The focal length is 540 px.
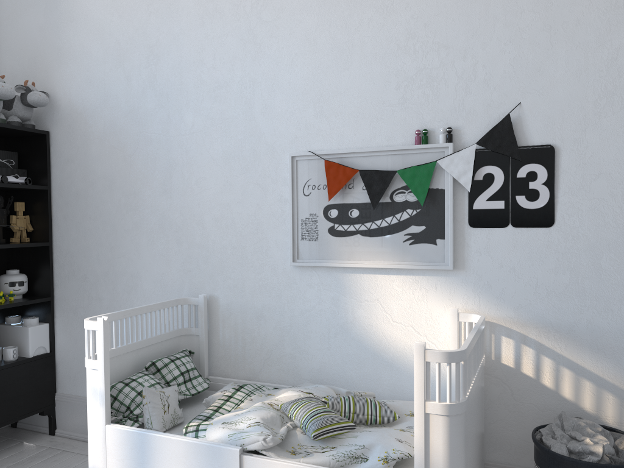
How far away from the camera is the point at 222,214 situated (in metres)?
2.54

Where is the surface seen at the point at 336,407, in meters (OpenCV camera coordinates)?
(0.08, 0.59, 1.89)

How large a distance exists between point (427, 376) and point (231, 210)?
1.34 metres

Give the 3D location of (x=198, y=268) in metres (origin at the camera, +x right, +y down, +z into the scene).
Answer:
(-0.55, 0.14, 2.61)

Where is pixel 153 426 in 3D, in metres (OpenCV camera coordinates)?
(-0.58, 0.69, 1.99)

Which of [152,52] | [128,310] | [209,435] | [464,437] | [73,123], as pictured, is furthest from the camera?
[73,123]

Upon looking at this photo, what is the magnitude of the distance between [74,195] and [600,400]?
2.64m

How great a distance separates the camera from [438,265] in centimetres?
213

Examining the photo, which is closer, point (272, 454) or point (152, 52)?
point (272, 454)

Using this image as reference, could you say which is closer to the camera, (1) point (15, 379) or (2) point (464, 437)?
(2) point (464, 437)

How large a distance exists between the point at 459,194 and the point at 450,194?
4 centimetres

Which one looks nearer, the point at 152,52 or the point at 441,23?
the point at 441,23

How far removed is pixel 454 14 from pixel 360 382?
154 centimetres

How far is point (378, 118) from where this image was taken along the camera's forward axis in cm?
223

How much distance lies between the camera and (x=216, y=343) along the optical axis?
258cm

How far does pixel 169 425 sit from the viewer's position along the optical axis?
79.6 inches

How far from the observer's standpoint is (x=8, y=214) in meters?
3.07

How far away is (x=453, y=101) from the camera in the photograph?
6.92 ft

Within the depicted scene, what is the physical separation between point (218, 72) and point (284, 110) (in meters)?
0.40

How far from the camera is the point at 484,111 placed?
81.3 inches

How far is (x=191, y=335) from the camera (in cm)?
258

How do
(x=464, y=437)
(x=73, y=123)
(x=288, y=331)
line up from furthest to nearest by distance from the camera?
(x=73, y=123) → (x=288, y=331) → (x=464, y=437)

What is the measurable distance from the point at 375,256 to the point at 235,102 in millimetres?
970
